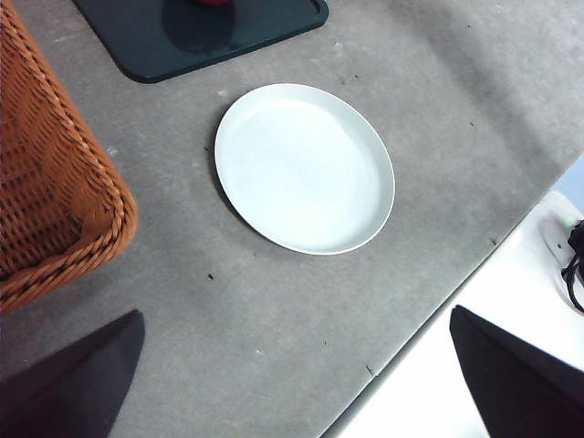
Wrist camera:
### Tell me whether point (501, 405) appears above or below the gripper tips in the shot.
below

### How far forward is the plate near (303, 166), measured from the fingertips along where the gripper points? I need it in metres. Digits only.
0.31

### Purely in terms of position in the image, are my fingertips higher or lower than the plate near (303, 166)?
lower

